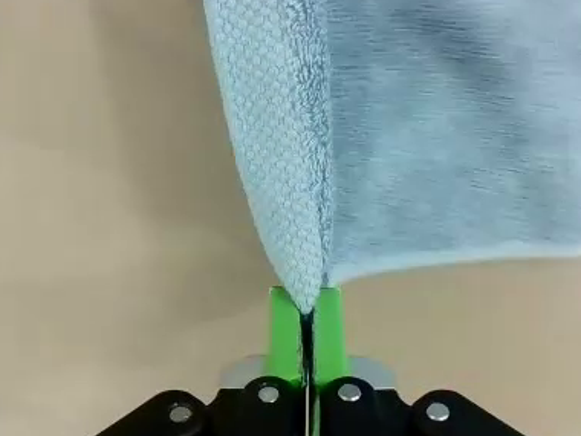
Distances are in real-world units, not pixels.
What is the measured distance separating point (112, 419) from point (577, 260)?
0.714ft

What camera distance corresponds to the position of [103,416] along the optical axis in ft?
0.765

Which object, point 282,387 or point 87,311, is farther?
point 87,311

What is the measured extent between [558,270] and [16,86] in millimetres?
224

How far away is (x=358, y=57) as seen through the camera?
173 mm

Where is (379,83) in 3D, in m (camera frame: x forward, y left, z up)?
(0.178, -0.030, 0.044)

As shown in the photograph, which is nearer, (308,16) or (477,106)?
(308,16)

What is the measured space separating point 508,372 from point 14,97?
238 millimetres

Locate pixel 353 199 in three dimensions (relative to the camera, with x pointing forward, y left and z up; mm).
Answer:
(195, -22, 6)

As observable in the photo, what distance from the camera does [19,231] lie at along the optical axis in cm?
19.0

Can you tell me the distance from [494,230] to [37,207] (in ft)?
0.565

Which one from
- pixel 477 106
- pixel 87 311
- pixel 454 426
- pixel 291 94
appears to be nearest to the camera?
pixel 454 426

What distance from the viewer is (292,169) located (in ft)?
0.432

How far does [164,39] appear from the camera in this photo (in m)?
0.166

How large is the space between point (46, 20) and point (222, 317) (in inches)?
4.98

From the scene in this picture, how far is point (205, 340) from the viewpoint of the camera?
0.714ft

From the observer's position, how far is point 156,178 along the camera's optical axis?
7.34 inches

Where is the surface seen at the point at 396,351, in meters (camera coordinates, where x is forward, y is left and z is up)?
(0.228, -0.045, -0.057)

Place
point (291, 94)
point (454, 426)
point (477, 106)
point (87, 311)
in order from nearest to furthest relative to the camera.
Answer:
point (454, 426) < point (291, 94) < point (477, 106) < point (87, 311)

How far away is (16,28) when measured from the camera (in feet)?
0.522

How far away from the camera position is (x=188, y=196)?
0.624 feet

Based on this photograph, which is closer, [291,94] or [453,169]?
[291,94]

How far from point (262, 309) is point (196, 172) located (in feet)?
0.200
